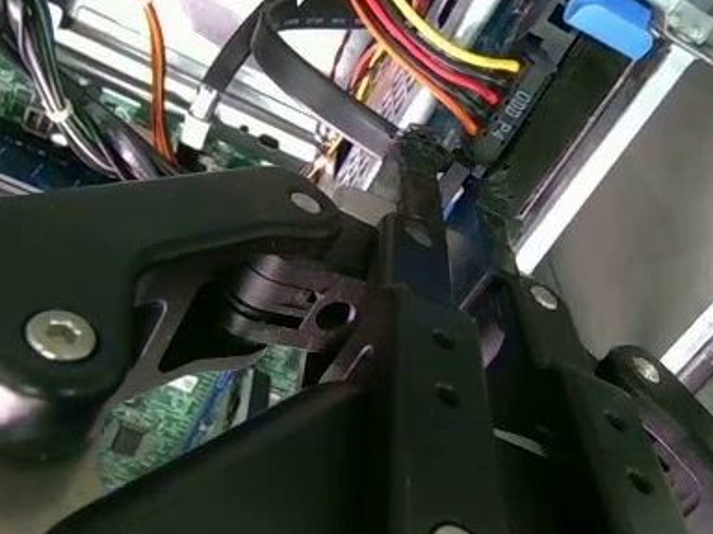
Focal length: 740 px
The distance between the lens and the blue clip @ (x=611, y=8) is 133 millimetres.
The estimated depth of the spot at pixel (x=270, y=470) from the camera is 73 millimetres.
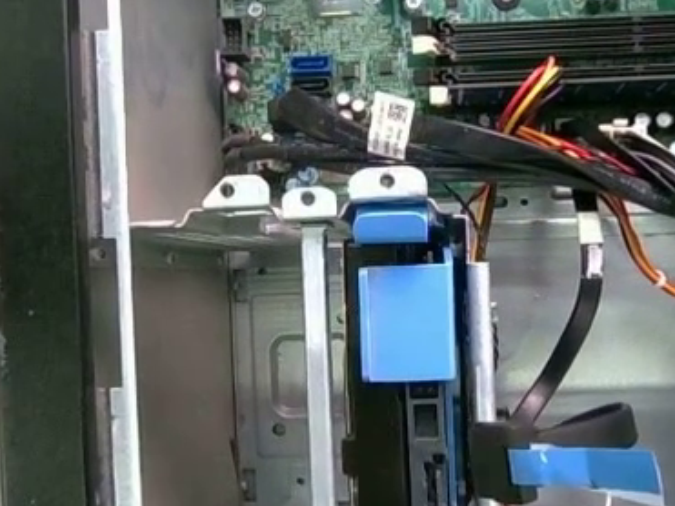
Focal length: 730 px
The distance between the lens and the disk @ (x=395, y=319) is 160 millimetres.
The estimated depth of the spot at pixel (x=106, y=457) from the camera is 158 millimetres.
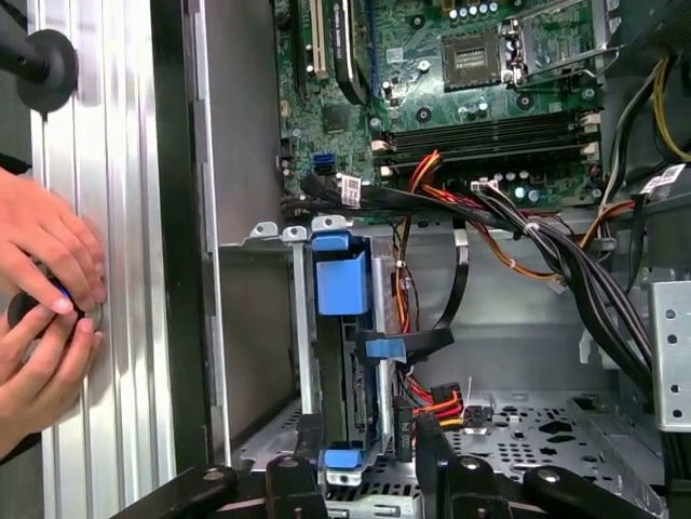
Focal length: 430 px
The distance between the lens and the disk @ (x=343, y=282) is 207 millimetres.
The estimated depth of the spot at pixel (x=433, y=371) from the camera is 350 millimetres.
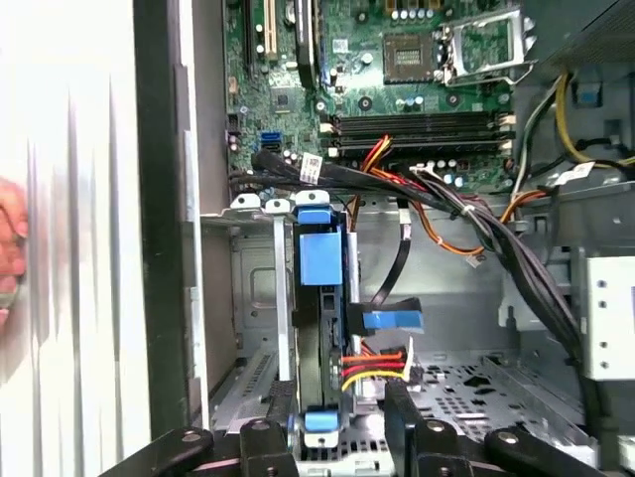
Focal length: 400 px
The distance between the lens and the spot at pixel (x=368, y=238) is 355 millimetres.
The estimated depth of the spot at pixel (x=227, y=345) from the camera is 319 millimetres.
